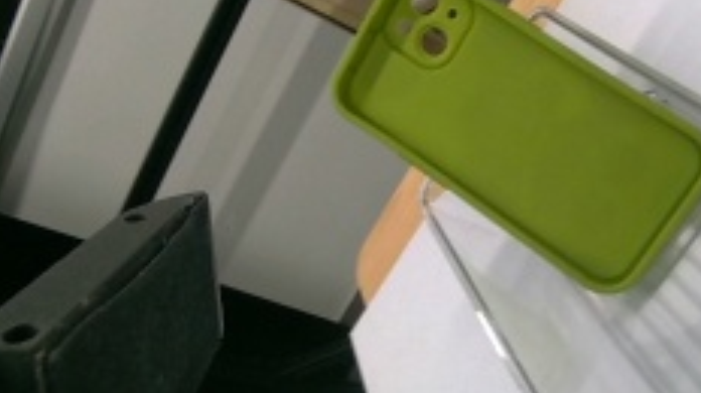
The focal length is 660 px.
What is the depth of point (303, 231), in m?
1.579
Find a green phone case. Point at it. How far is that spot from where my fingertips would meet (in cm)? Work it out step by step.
Where the fingertips would meet: at (495, 224), depth: about 11.4 cm
Green phone case: at (572, 158), depth: about 26.7 cm
Forward = object depth - fingertip depth = 26.7 - 11.4 = 15.3 cm
Right of the fingertips: about 4.4 cm
Down from the fingertips: about -1.7 cm
Distance = sqrt(forward^2 + right^2 + down^2) = sqrt(15.3^2 + 4.4^2 + (-1.7)^2) = 16.0 cm
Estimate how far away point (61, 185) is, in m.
1.347
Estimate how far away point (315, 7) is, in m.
1.373
